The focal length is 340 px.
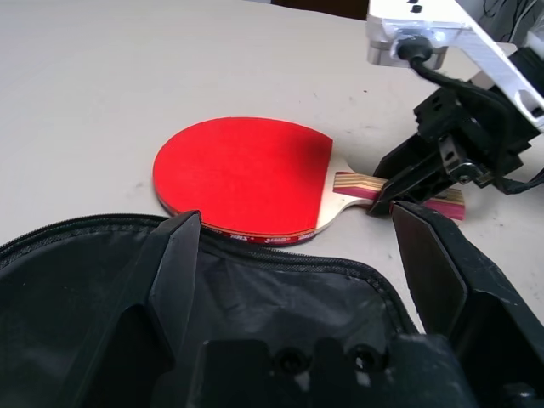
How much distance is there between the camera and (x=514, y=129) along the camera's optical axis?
216mm

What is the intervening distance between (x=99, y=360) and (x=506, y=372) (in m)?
0.080

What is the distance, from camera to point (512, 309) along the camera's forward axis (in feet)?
0.223

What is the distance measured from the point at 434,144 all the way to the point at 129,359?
251mm

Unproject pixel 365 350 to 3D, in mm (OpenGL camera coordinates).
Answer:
(17, -26, -61)

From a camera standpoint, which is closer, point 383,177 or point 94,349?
point 94,349

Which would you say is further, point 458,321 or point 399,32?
point 399,32

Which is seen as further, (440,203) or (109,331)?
(440,203)

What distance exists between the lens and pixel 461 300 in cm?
7.5

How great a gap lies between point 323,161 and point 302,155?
21mm

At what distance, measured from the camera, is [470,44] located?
0.195 m

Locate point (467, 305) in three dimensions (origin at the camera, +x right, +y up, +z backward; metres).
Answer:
(0.044, -0.022, -0.074)

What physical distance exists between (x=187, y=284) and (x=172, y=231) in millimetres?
18

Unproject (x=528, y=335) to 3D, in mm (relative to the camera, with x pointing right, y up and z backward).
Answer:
(49, -25, -63)

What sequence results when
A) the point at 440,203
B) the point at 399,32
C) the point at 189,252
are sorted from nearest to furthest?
the point at 189,252, the point at 399,32, the point at 440,203

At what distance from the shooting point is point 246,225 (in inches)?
10.16

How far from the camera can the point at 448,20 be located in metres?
0.189

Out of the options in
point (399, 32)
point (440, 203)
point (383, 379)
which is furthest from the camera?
point (440, 203)

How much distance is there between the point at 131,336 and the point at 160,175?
22.9 cm

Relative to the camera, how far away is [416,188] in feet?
0.855

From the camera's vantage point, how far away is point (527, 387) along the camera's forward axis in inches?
2.40

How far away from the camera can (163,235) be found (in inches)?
3.84

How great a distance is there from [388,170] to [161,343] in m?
0.253
